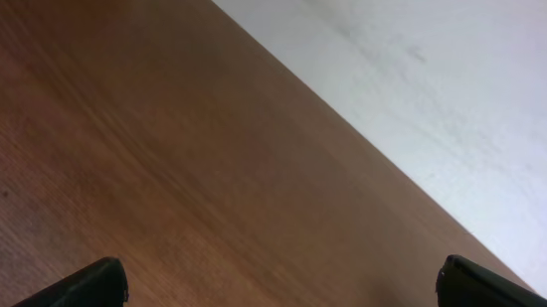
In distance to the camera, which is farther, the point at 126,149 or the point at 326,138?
the point at 326,138

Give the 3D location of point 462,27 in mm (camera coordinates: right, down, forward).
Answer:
(295, -197, 490)

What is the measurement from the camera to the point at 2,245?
0.196 meters

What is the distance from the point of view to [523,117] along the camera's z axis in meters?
0.499

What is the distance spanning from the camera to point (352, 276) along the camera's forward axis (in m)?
0.342

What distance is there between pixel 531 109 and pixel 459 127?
10.4 cm

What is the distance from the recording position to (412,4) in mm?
507

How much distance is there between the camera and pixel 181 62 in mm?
434

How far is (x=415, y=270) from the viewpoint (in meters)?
0.415

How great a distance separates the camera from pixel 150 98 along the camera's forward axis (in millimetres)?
354

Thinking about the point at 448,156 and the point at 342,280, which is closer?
the point at 342,280

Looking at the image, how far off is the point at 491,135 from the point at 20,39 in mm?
646

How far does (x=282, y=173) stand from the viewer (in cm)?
39.6

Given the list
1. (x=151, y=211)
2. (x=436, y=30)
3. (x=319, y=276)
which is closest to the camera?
(x=151, y=211)

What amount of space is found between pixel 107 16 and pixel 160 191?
0.263m

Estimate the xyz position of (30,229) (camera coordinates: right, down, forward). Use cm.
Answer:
(-15.4, 4.8, 20.9)

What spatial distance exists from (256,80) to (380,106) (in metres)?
0.235

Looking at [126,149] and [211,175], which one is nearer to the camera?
[126,149]

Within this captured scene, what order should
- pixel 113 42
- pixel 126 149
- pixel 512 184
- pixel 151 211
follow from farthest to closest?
pixel 512 184 > pixel 113 42 > pixel 126 149 > pixel 151 211

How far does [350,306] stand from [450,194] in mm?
388

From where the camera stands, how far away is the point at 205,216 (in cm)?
29.0

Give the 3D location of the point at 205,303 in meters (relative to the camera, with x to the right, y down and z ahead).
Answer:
(-0.050, 0.111, 0.237)

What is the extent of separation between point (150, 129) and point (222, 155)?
0.253ft
